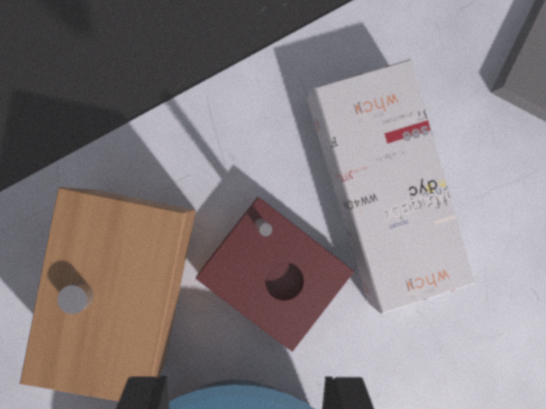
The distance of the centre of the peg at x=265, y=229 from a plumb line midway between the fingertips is 3.7 cm.
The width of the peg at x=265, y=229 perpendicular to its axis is 0.5 cm.
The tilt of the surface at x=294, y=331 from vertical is 90°.
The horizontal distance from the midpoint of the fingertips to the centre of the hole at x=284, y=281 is 2.2 cm.
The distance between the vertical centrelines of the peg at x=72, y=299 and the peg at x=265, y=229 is 8.0 cm.
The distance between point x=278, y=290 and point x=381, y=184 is 7.3 cm.
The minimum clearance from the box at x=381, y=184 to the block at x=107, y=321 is 7.2 cm.
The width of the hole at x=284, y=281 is 1.9 cm.
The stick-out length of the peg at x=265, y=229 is 3.6 cm.
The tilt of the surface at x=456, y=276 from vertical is 90°.
